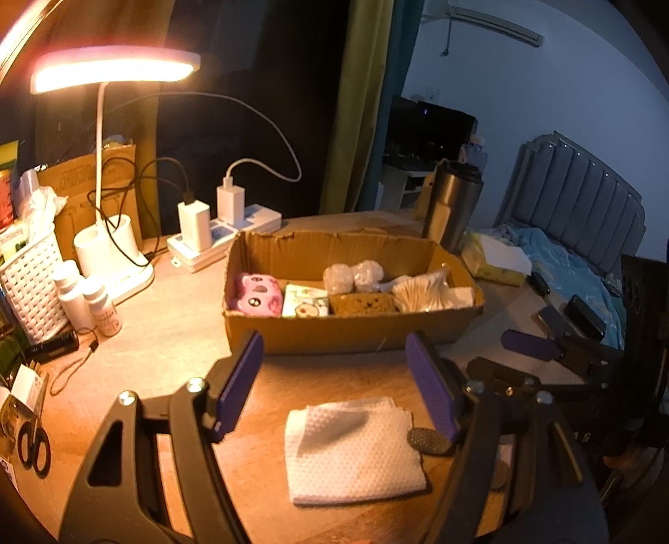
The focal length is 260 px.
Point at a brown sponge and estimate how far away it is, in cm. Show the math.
Pixel: (351, 304)
Opposite edges: (331, 306), (394, 302)
Size in the image = √((394 − 331)² + (306 − 302)²) = 63 px
True size ≈ 6.9 cm
Distance = focal length × true size ÷ size in the image = 260 × 6.9 ÷ 63 = 28.5 cm
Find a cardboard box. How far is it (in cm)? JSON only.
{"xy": [298, 257], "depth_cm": 30.4}
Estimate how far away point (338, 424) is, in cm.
16.8
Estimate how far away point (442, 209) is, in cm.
39.6
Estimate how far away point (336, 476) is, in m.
0.14
